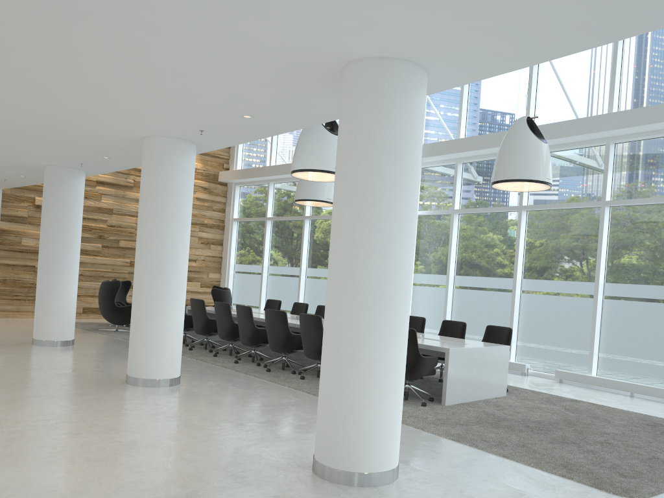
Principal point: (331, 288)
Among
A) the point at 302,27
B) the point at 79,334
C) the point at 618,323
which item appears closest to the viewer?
the point at 302,27

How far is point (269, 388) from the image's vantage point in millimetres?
7580

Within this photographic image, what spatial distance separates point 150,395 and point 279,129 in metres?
3.37

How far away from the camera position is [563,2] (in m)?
3.19

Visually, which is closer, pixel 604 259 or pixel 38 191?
pixel 604 259

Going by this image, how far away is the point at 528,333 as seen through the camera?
11.0 m

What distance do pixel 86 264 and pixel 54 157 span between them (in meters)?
6.64

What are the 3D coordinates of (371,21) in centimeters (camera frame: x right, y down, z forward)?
(24, -167, 358)

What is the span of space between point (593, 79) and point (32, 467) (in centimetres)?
1048

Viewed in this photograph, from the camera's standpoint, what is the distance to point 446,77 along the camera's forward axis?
4433 millimetres

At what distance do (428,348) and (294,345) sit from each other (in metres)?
2.31

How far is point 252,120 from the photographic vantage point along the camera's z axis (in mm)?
6057

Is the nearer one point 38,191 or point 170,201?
point 170,201

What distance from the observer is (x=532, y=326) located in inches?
431

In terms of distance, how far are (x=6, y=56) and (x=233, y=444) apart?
12.2ft

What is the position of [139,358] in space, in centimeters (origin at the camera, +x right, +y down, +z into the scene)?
(-238, 86, 711)

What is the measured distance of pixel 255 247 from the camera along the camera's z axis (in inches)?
679

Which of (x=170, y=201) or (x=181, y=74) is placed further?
(x=170, y=201)

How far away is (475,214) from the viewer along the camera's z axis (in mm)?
12027

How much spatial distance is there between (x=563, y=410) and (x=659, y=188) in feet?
14.3

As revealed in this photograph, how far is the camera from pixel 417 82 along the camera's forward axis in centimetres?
422

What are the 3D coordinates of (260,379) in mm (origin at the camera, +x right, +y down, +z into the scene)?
(-1022, 1296, 8203)

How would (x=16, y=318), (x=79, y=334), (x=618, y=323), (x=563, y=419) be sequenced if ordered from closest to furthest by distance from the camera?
(x=563, y=419)
(x=618, y=323)
(x=79, y=334)
(x=16, y=318)
